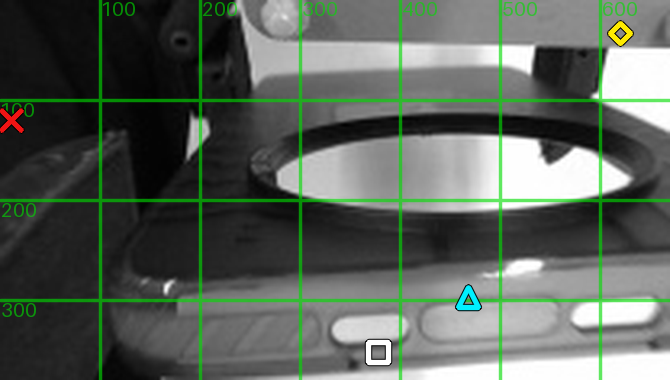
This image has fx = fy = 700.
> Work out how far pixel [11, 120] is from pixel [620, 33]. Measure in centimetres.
24.8 cm
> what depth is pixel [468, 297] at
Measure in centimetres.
6.4 cm
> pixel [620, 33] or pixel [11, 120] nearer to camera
pixel [620, 33]
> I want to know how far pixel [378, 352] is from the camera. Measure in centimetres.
6.5 cm
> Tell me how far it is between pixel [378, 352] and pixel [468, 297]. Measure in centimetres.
1.0 cm
